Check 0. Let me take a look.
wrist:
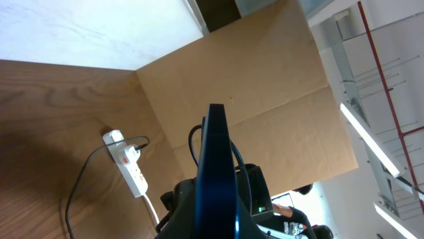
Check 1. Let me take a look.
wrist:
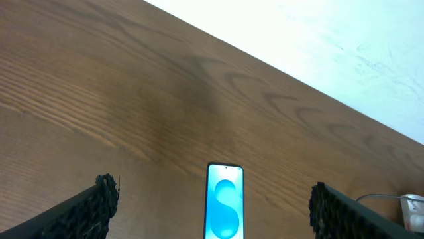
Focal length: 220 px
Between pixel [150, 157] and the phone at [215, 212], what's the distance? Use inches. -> 6.0 inches
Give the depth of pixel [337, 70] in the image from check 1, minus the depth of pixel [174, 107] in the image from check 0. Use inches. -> -18.8 inches
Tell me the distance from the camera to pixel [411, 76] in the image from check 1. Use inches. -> 19.7 inches
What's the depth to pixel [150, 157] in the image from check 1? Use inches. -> 15.3 inches
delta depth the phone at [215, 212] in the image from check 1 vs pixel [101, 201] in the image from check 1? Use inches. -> 11.6 inches
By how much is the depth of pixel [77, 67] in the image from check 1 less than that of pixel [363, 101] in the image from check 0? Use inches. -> 100.8 inches
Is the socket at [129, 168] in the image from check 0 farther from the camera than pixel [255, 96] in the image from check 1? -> Yep
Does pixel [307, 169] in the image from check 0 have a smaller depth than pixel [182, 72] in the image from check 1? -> Nope
